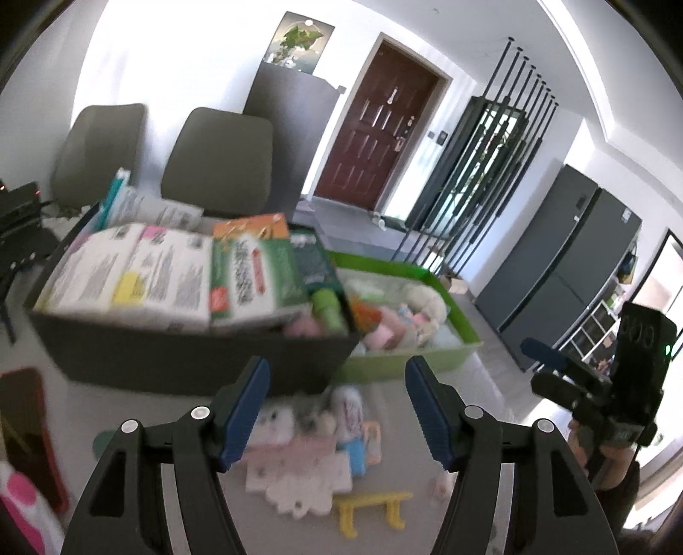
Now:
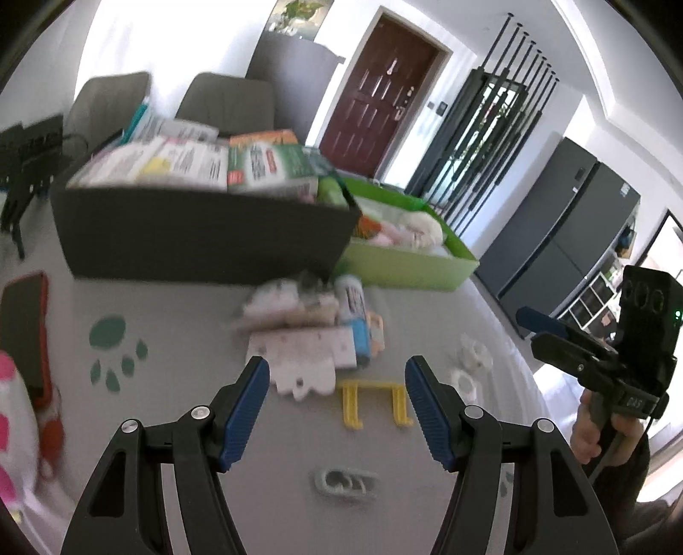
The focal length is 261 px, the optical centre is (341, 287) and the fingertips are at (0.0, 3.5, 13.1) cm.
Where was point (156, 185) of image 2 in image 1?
[129, 323]
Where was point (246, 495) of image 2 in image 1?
out of view
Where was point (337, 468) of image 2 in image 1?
out of view
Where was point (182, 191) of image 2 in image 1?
[158, 332]
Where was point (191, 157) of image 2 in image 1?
[168, 269]
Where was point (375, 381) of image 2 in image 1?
[370, 496]
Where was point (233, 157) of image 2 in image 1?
[217, 261]
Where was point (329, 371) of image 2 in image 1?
[326, 495]
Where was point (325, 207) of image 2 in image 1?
[320, 339]
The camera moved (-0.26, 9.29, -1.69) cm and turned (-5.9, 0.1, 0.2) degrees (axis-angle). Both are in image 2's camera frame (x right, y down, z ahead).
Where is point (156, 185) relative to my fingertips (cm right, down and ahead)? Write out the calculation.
In image 1: (129, 323)
Lens distortion: too large to triangulate
Estimated depth ≈ 15.8 cm
Right of the camera ≈ -14.8 cm
Down from the camera ≈ -8.2 cm
From the fingertips = (right, down, depth) − fingertips = (-14.8, -8.2, 15.8) − (0.0, 3.5, 13.1) = (-14.8, -11.7, 2.7) cm
Would closing now pinch that exact spot? no
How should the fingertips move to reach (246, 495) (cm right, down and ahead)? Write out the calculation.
In image 1: out of view, so can't triangulate
Estimated depth ≈ 13.6 cm
Right of the camera ≈ -6.9 cm
Down from the camera ≈ 15.3 cm
From the fingertips = (right, down, depth) − fingertips = (-6.9, 15.3, 13.6) − (0.0, 3.5, 13.1) = (-6.9, 11.8, 0.5) cm
Would closing now pinch that exact spot? no
